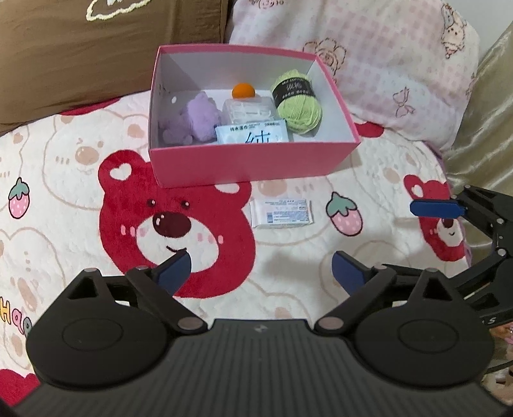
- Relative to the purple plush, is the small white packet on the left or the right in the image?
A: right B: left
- A
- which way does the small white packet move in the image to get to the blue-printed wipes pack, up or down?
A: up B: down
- A
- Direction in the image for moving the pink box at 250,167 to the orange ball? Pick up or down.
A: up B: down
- A
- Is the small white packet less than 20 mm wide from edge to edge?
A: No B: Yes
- A
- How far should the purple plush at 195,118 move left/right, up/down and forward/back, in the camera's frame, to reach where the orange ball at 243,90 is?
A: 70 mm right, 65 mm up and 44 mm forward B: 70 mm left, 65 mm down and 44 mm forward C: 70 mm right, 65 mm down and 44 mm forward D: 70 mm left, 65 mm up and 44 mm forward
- A
